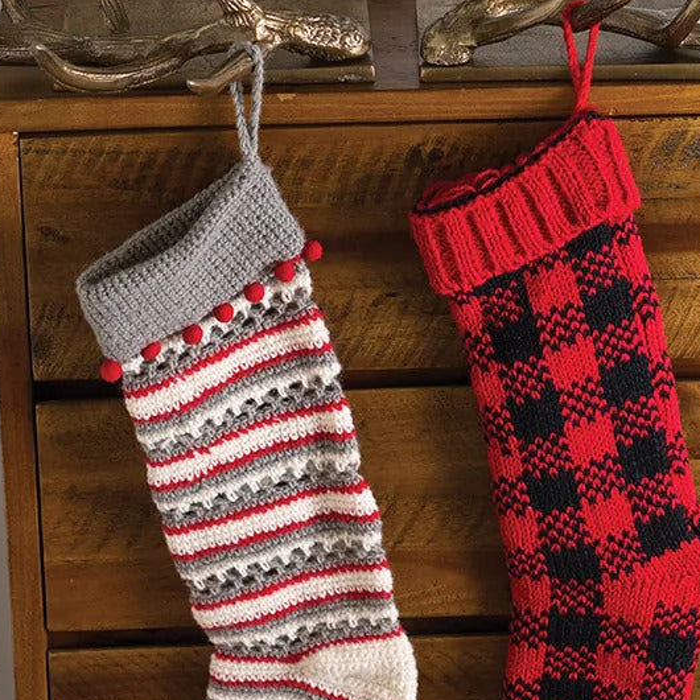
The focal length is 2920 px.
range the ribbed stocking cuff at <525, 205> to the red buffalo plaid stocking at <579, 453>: 0.18 meters
